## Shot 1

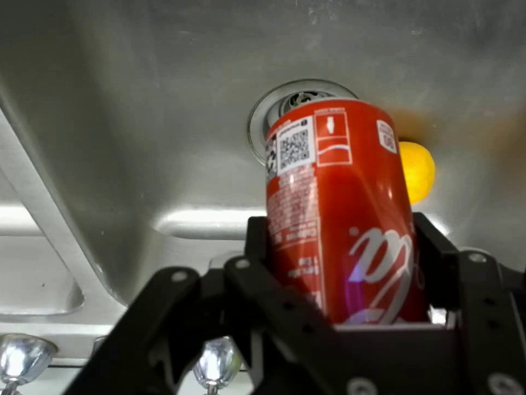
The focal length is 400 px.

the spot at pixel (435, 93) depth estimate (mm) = 337
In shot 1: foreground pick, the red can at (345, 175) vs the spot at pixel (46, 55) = red can at (345, 175)
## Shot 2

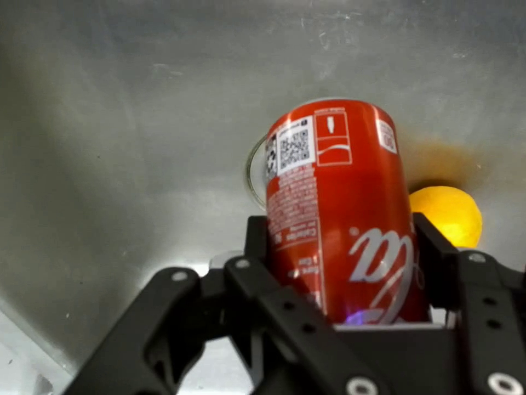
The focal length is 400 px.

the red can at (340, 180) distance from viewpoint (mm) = 136
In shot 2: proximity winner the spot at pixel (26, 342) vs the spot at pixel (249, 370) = spot at pixel (249, 370)
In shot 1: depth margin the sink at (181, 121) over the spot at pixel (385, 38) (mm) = 61
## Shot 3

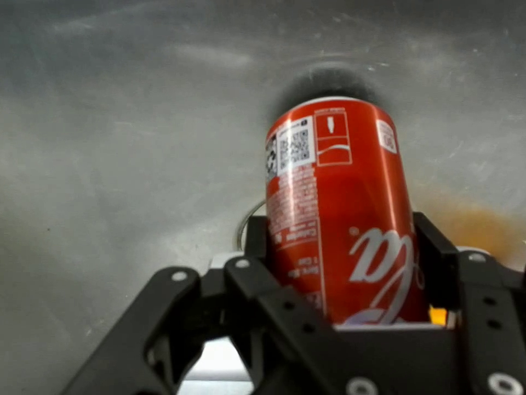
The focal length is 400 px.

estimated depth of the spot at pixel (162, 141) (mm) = 191
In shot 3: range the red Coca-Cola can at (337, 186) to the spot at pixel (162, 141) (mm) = 94
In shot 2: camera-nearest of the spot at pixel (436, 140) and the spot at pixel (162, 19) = spot at pixel (162, 19)
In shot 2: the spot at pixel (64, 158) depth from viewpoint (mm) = 261
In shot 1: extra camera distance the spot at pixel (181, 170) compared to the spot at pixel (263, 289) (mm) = 303
